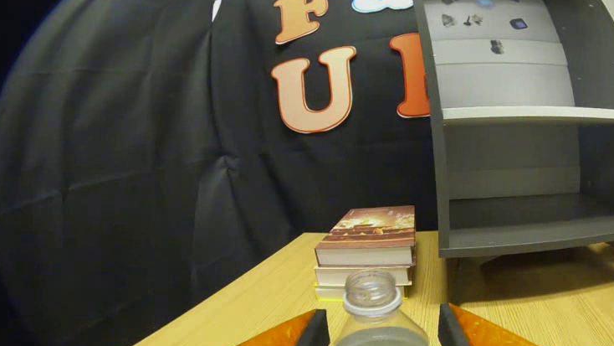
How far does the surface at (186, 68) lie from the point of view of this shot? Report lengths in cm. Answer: 90.4 centimeters
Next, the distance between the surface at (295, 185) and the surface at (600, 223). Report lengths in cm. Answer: 89.2 centimeters
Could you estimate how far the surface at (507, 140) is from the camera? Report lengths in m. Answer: 0.443 meters
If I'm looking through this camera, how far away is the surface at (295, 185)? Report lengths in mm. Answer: 964 millimeters
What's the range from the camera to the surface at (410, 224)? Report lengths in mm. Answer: 499 millimeters
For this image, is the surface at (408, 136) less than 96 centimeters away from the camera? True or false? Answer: true
